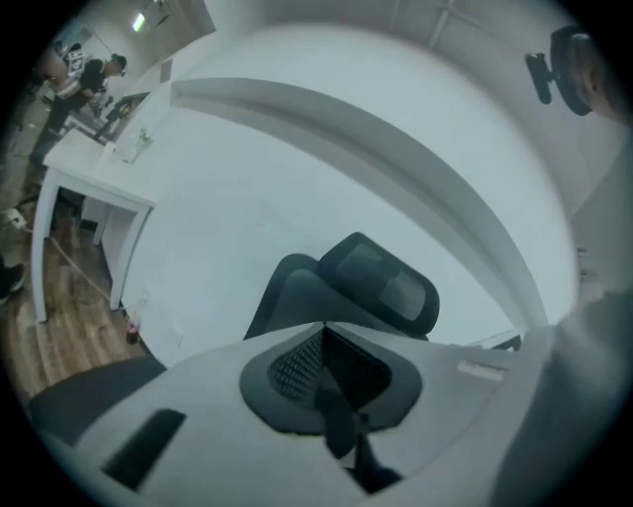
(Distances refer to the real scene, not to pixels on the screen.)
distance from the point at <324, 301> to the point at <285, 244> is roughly twenty-three centimetres
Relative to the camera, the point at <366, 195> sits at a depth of fifty centimetres.
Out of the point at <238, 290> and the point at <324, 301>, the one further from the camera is the point at <238, 290>.
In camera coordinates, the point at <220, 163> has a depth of fifty-three centimetres.
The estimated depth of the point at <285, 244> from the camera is forty-nine centimetres.
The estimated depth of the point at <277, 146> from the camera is fifty-three centimetres.
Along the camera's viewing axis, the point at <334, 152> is fifty-two centimetres out.
